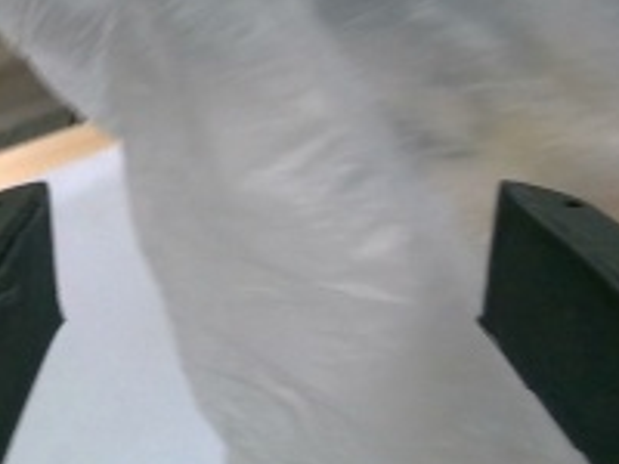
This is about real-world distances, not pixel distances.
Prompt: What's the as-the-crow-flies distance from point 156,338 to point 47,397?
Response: 6.4 centimetres.

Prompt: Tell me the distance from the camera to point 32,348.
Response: 8.5 centimetres.

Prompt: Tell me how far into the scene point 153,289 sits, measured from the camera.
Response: 38.1 centimetres.

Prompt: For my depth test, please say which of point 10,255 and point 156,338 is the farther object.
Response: Point 156,338.

